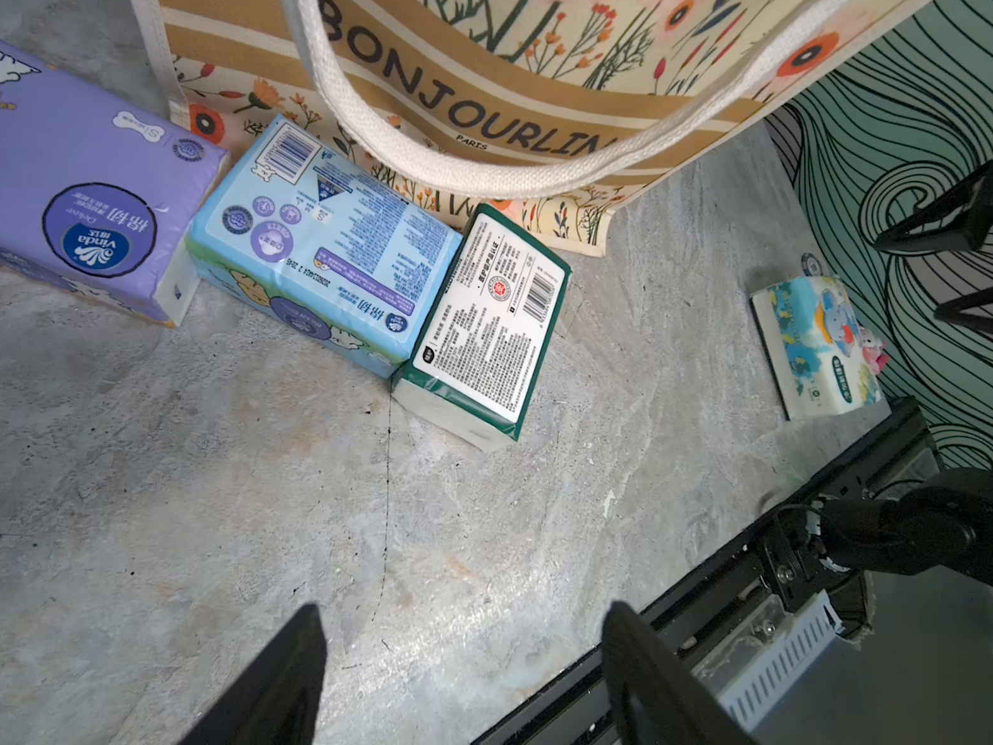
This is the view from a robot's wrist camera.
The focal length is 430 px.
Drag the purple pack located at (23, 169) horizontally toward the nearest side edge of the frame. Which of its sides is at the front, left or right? Left
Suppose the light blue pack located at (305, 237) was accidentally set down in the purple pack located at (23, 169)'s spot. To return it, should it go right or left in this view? Right
